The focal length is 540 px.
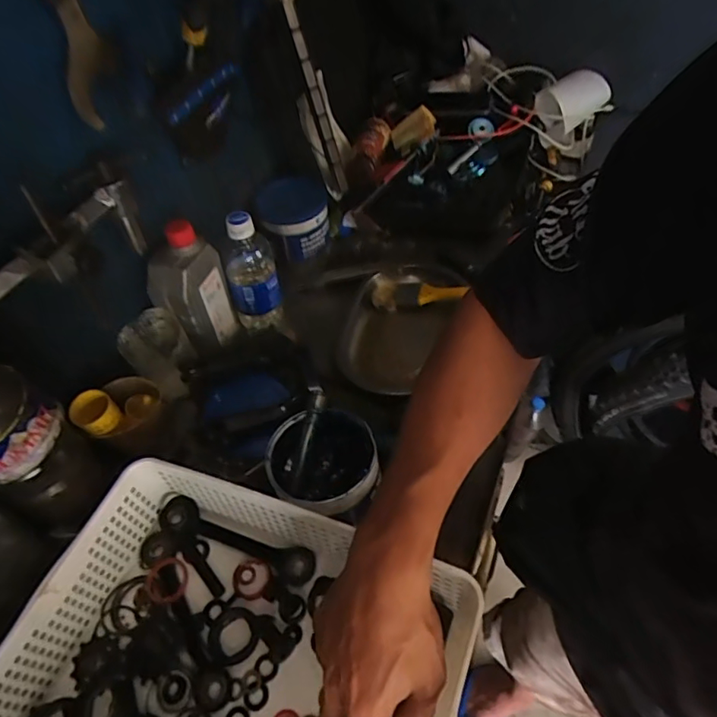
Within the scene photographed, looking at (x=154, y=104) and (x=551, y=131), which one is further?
(x=551, y=131)

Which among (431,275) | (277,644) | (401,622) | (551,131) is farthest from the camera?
(551,131)

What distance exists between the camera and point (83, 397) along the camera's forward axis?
1.747ft

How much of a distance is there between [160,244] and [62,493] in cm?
29.2

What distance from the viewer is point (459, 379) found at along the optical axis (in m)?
0.394

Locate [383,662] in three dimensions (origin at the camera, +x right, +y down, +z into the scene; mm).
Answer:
(15, 187, 330)

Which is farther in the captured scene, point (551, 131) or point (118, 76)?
point (551, 131)

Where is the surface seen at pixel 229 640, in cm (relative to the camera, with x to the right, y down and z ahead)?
(-11.0, 24.2, 45.9)

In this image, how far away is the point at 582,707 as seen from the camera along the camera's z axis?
57.3 cm

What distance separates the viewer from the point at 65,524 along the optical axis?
0.469 m

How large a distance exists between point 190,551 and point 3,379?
222 millimetres

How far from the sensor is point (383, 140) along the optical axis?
85.3cm

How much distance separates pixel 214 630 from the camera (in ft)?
1.494

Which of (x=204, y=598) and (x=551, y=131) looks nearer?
(x=204, y=598)

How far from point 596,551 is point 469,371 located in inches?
7.75

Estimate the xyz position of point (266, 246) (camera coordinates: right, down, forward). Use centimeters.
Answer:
(-11.5, -13.9, 66.6)

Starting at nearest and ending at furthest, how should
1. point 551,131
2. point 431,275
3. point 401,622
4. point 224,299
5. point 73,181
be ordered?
1. point 401,622
2. point 73,181
3. point 224,299
4. point 431,275
5. point 551,131

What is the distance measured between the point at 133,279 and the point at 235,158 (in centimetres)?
22.1

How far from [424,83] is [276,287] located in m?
0.542

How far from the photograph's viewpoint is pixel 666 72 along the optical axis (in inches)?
37.25

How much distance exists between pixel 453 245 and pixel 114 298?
1.536 ft

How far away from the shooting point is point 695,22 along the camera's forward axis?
0.895 m

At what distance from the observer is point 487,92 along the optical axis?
92.6 cm
